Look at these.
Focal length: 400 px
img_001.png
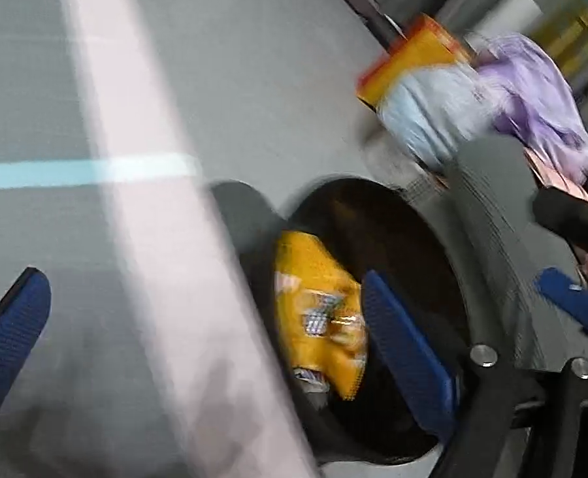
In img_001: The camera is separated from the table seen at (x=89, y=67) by 21.7 centimetres.
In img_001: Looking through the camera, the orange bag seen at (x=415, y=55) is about 109.2 centimetres away.
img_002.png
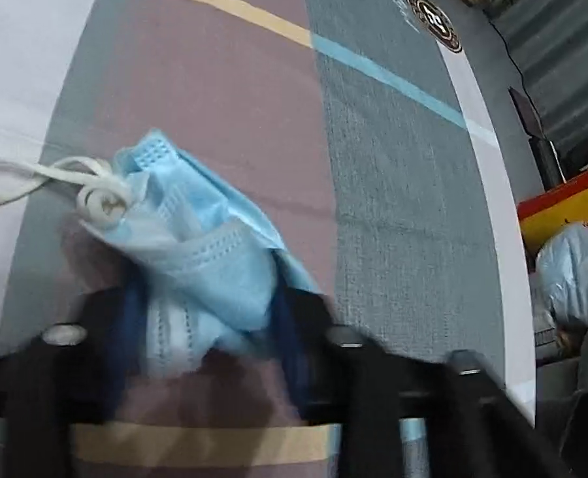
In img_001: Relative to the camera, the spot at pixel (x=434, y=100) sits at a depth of 90.5 centimetres.
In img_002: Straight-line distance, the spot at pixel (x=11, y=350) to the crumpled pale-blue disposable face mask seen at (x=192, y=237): 6.5 centimetres.
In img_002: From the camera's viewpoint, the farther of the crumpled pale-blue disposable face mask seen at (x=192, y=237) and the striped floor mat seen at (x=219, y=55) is the striped floor mat.
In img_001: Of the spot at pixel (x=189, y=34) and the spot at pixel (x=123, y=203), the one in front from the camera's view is the spot at pixel (x=123, y=203).
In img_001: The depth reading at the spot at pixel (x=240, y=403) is 19.7 centimetres.
